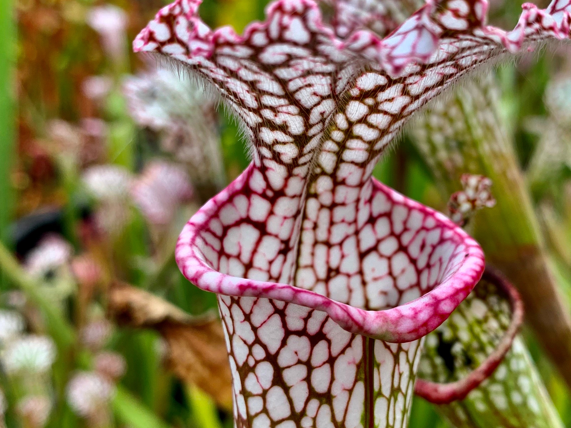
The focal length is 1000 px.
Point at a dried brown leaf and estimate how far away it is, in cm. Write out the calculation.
Location: (180, 338)
Opposite edges: (115, 284), (231, 383)
Apparent size = √((231 - 115)² + (383 - 284)²) = 153 px
Physical size ≈ 3.4 cm
Distance from the camera = focal length · physical size / apparent size = 1000 · 3.4 / 153 = 22.2 cm
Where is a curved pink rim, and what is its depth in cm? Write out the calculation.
Location: (337, 310)
Opposite edges: (176, 256), (466, 295)
Apparent size = √((466 - 176)² + (295 - 256)²) = 293 px
Physical size ≈ 4.5 cm
Distance from the camera = focal length · physical size / apparent size = 1000 · 4.5 / 293 = 15.4 cm
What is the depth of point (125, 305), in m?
0.228
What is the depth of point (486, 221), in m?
0.208
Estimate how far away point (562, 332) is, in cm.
21.2
